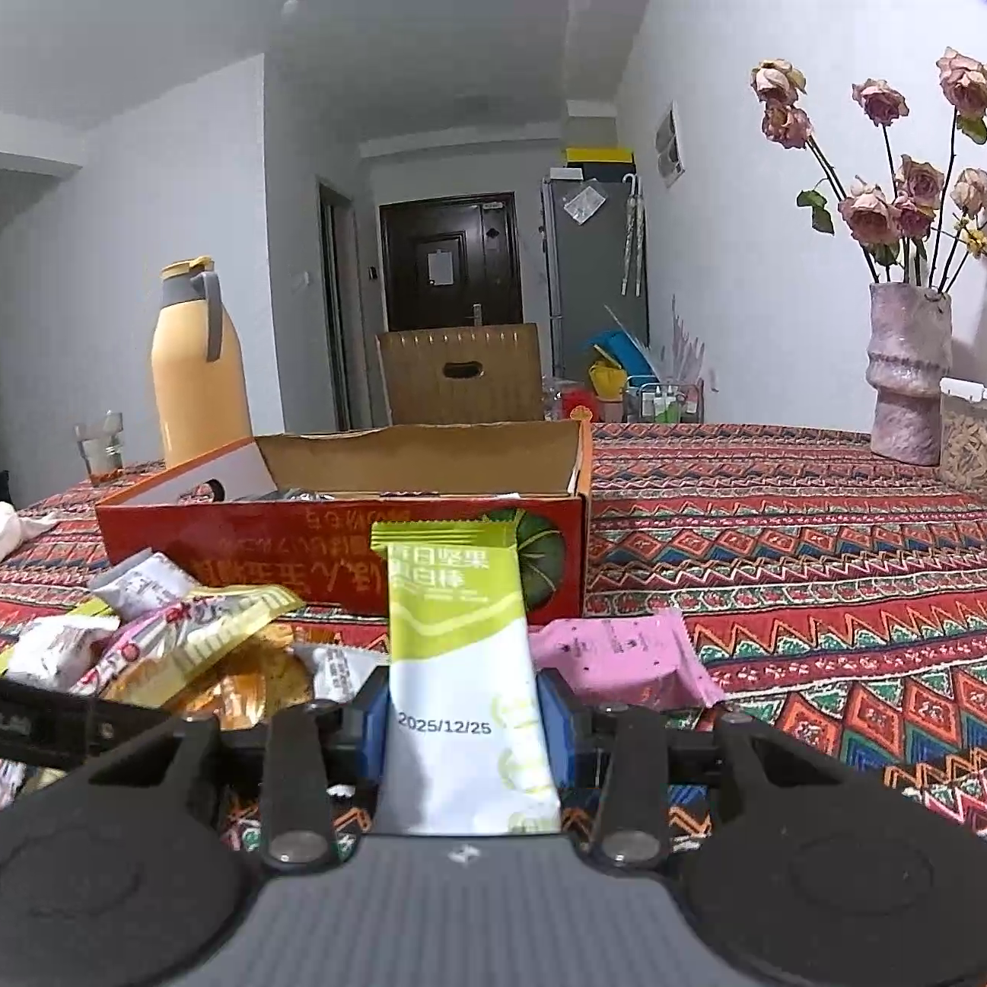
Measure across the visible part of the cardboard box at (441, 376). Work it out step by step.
Physical span ≈ 37.4 cm
Edges: (384, 379), (540, 372)
Span in the image = √((540 - 384)² + (379 - 372)²) = 156 px
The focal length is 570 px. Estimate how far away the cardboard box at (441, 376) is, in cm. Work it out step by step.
Distance = focal length · physical span / span in the image = 570 · 37.4 / 156 = 136.7 cm
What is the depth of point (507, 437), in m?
0.48
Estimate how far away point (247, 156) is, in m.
2.32
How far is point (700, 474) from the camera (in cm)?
55.0
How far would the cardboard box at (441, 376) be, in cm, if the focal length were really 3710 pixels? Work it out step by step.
Distance = focal length · physical span / span in the image = 3710 · 37.4 / 156 = 889.4 cm
